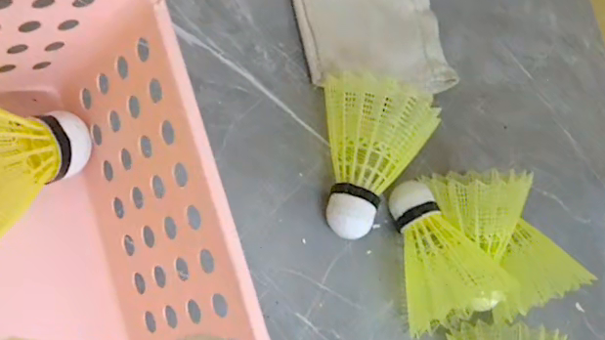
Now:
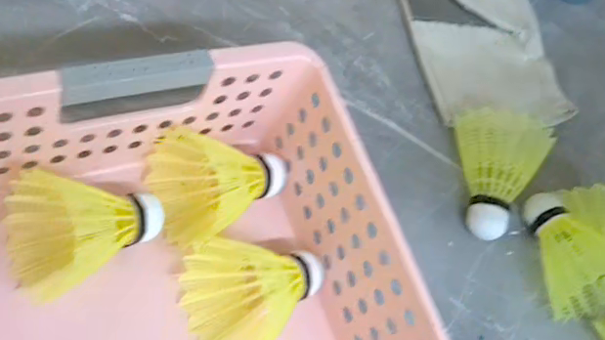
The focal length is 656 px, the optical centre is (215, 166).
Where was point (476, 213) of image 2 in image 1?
[338, 205]
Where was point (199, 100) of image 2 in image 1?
out of view
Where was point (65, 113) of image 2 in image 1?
out of view
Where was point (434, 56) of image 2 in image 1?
out of view
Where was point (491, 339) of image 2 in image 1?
out of view
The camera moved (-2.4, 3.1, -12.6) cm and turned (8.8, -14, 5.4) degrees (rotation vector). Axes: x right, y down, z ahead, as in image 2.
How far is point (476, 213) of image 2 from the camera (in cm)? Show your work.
Match in image 1: (338, 205)
Lens distortion: small
Corrected for the turn = (338, 205) rotated by (-8.8, 14, -5.4) degrees = (529, 295)
Shift in y = 295 - 213 = 82 px
Pixels from centre = 295 - 166 = 129 px
Depth = (focal length * move down - pixels from centre * move ahead) / shift = (656 * 3.1 - 129 * (-12.6)) / 82 = (2033.6 - (-1625.4)) / 82 = 3659 / 82 = 44.6 cm
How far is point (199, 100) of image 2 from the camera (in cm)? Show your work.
Match in image 1: out of view, so can't triangulate
Depth: about 35.5 cm
